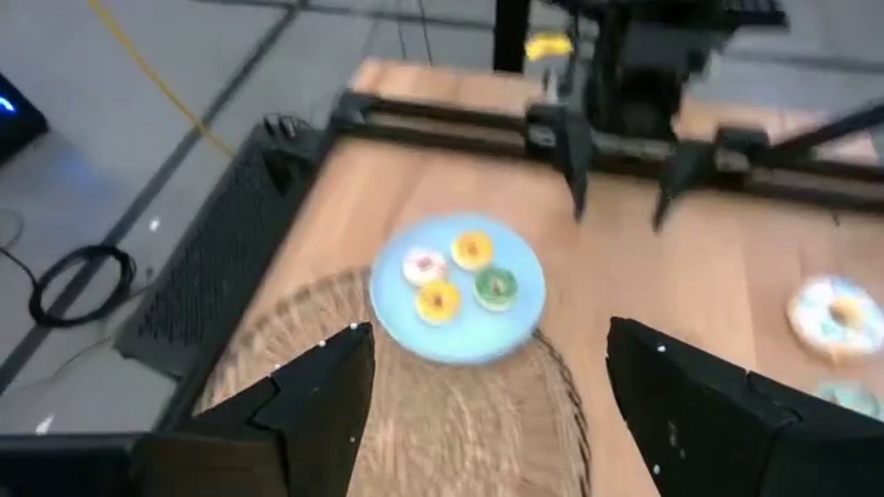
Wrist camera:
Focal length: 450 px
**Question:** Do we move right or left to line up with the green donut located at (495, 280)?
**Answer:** The green donut located at (495, 280)? right.

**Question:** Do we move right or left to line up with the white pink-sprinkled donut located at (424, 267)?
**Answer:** The white pink-sprinkled donut located at (424, 267)? left.

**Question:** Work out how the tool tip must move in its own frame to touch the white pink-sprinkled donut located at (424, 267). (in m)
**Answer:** Move 0.034m left, 0.123m down and 0.351m forward.

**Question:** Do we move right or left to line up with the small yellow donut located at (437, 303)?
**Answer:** The small yellow donut located at (437, 303)? left.

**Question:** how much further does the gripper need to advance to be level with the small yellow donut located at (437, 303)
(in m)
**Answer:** Approx. 0.316m.

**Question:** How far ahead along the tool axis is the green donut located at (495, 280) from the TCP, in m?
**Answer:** Around 0.335m forward.

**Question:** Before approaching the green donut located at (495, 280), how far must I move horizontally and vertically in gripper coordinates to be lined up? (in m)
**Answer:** Shift 0.040m right and 0.132m down.

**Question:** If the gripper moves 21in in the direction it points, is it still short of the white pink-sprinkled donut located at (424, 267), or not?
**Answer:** no

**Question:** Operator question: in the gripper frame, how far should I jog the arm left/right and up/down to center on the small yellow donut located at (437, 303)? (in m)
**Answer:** Go 0.020m left and 0.148m down.

